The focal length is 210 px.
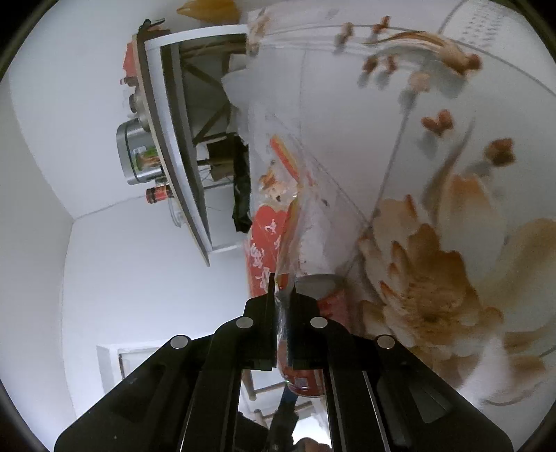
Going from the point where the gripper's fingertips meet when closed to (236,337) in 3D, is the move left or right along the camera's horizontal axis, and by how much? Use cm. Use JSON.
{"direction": "left", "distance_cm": 1.8}

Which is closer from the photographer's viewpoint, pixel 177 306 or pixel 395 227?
pixel 395 227

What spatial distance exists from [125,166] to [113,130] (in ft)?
3.94

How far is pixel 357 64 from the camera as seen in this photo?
0.226ft

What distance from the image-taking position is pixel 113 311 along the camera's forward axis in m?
1.27

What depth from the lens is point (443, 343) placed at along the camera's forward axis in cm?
5.7

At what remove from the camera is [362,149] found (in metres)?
0.09

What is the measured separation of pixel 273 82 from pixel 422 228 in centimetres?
19.0

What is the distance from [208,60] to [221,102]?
1.189 feet

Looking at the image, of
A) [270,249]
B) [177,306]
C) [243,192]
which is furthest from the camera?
[177,306]

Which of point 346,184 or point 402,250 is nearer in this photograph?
point 402,250

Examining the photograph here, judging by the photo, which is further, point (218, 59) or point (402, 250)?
point (218, 59)

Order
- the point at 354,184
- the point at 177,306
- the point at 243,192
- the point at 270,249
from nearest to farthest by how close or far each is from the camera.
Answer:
the point at 354,184
the point at 270,249
the point at 243,192
the point at 177,306

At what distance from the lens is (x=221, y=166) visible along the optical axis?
154.5 centimetres

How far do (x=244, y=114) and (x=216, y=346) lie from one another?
114.7 cm

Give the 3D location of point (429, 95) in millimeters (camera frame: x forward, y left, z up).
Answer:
(45, -45, 41)

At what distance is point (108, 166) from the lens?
145.3cm

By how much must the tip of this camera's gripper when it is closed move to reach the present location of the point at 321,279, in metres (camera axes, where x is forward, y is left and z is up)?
(0.020, -0.026, 0.001)

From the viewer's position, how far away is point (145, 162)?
583 mm

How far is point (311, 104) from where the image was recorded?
0.397 ft

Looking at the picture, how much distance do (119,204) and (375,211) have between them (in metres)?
2.51

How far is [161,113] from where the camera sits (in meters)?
0.48

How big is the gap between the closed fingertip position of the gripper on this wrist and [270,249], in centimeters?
2.7

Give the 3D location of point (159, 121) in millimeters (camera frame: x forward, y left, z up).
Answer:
(497, 365, 316)

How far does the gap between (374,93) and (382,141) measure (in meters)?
0.02

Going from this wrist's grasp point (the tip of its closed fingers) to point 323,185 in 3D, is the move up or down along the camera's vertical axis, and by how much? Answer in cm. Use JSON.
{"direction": "up", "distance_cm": 6.5}

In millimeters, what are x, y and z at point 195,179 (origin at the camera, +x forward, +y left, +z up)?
(1015, 450, 251)
